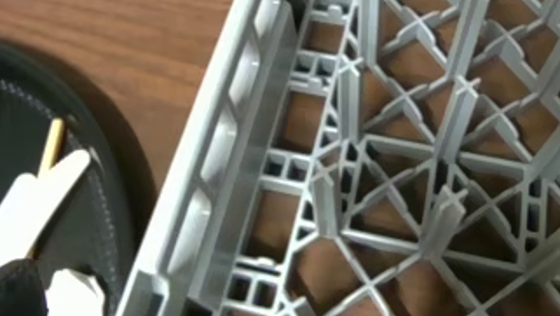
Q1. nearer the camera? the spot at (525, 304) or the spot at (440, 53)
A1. The spot at (525, 304).

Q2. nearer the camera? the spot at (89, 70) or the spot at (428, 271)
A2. The spot at (428, 271).

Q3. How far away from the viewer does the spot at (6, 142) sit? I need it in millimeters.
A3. ~357mm.

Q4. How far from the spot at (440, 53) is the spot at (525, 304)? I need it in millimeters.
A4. ~147mm.

